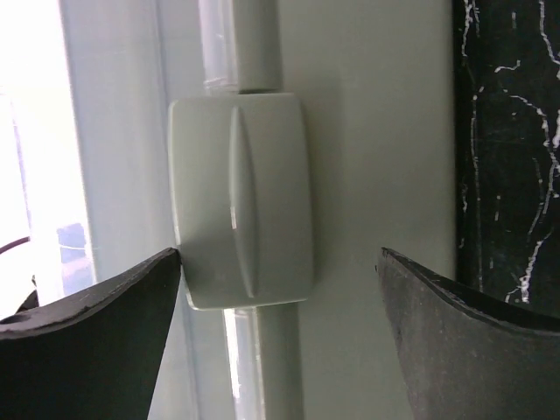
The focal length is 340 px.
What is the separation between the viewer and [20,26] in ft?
0.531

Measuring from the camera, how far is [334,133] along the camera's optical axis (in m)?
0.157

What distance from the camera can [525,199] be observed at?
0.133 metres

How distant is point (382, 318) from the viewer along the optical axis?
16.7 centimetres

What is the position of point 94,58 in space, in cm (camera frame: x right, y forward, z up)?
(-9.3, 16.7, 7.7)

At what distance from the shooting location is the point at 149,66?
0.171m

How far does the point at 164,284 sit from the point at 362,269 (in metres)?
0.090

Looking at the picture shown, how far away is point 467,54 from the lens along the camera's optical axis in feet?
0.529

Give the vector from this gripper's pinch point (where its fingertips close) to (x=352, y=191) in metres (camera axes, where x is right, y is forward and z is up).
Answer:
(0.034, 0.011, 0.030)

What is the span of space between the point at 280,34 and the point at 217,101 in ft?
0.142

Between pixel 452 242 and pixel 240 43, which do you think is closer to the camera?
pixel 240 43

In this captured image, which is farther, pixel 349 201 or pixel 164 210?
pixel 164 210

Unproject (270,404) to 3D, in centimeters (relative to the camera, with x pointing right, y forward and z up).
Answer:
(-0.6, 15.8, -8.9)

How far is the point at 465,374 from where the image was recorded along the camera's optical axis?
7.8 cm

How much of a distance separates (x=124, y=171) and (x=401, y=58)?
0.148m

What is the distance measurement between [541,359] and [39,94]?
0.212 m

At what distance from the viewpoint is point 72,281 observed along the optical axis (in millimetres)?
176

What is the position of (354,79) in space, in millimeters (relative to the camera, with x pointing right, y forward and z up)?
(33, 158, 62)

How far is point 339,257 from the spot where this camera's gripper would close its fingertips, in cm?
3.1

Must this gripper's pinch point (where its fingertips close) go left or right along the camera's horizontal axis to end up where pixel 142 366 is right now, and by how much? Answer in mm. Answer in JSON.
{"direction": "left", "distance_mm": 43}

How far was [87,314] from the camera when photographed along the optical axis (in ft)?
0.261

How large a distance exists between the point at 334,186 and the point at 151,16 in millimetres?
123

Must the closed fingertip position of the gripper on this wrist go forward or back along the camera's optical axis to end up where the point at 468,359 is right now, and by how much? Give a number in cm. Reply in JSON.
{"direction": "back", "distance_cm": 7.3}

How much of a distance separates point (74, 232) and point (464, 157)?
7.92 inches
